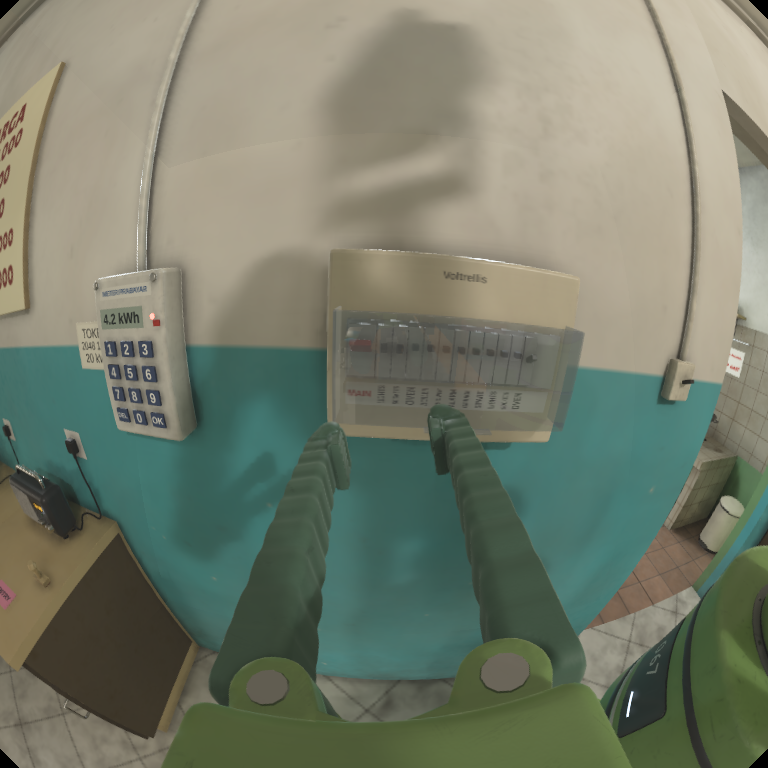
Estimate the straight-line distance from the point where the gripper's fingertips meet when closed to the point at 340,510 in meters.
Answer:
0.388

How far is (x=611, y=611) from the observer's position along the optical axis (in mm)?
1062

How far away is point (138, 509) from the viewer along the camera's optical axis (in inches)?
23.42

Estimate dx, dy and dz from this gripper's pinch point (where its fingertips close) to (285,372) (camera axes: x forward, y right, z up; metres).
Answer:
(0.239, -0.153, 0.060)

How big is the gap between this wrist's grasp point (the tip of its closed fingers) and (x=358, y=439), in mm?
282

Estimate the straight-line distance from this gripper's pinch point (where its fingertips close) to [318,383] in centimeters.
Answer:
26.8

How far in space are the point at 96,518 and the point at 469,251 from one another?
3.683 ft

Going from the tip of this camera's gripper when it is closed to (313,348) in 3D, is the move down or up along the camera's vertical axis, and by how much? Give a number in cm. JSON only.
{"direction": "up", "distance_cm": 9.4}

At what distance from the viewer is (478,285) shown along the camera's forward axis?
352 millimetres

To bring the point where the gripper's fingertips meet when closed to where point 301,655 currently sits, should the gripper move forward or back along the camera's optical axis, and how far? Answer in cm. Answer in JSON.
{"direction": "back", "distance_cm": 17.0}

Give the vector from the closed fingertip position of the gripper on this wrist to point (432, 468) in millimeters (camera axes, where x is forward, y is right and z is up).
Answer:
(292, 78, -100)

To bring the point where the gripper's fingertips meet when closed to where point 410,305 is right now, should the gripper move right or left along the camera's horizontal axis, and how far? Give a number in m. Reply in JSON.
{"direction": "right", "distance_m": 0.027}

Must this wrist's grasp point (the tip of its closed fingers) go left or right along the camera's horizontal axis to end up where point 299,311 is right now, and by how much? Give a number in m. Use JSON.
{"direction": "left", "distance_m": 0.124}

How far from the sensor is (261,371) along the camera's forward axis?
46.9cm

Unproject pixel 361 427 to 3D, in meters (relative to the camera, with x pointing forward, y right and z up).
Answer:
(0.415, -0.029, -0.057)

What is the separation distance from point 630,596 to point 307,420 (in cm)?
196.7

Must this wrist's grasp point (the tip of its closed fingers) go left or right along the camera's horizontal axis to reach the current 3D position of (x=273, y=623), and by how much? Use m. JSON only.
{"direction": "left", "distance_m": 0.031}

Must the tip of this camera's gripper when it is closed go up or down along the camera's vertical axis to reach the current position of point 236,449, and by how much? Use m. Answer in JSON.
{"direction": "down", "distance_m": 0.074}

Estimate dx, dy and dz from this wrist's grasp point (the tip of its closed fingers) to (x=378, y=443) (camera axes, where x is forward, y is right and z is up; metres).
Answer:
(0.277, -0.012, -0.053)

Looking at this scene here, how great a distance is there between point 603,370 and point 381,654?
1044mm
